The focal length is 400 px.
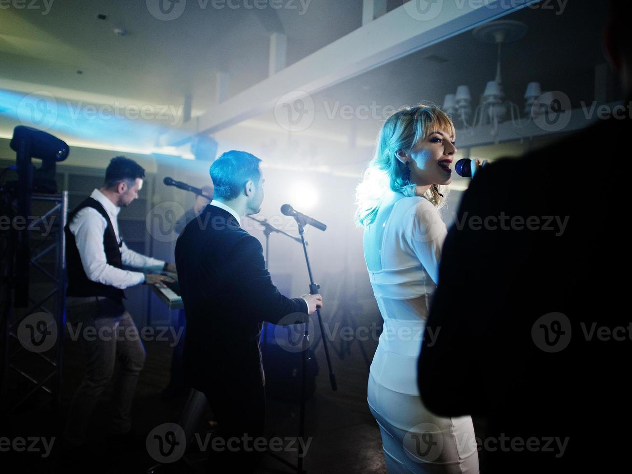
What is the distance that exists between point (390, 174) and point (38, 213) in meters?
7.05

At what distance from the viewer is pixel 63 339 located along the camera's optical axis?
3512 mm

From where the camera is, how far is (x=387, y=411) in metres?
1.18

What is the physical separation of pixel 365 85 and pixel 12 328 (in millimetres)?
4429

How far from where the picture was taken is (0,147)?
6365 millimetres

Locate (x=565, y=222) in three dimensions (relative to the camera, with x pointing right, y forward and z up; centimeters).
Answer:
(29, 46, 2)

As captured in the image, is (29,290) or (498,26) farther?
(29,290)

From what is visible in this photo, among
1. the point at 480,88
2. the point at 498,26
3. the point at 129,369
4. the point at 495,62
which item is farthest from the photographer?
the point at 480,88

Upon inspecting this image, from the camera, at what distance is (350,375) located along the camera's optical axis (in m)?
4.65

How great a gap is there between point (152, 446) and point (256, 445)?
1.59 metres

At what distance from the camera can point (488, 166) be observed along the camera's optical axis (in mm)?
549

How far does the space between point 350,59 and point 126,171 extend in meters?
1.85

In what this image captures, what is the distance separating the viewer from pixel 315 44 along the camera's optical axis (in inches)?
163

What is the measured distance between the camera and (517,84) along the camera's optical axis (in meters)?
5.11

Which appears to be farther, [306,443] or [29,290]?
[29,290]

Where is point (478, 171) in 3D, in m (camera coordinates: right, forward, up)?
(0.24, 0.58, 0.09)

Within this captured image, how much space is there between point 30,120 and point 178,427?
616 centimetres

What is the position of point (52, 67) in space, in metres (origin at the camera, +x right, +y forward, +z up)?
(-3.27, 5.13, 2.11)

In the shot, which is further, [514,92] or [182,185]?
[514,92]

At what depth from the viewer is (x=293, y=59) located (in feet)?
14.8

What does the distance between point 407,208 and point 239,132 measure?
284 inches

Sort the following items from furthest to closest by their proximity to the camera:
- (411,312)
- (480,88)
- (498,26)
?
(480,88) → (498,26) → (411,312)

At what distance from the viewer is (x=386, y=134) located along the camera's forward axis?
1416mm
